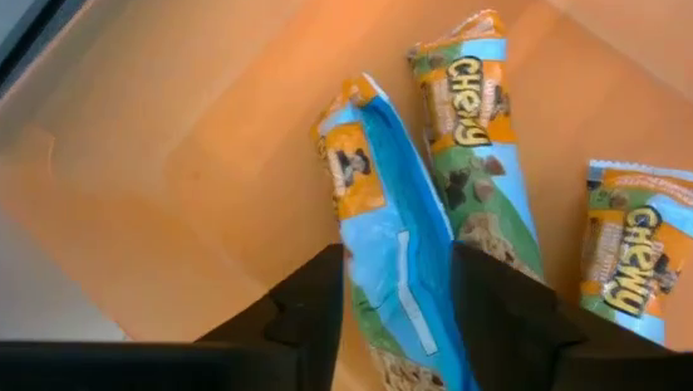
camera to the blue-wrapped bar at (399, 279) distance pls 12.6 cm
Okay, the point at (496, 298) versus the point at (630, 308): which one's closer to the camera? The point at (496, 298)
What's the z-distance of the point at (561, 161) from the camera? 15.6 cm
Please report the distance between the lens and the point at (499, 142). 13.2 cm
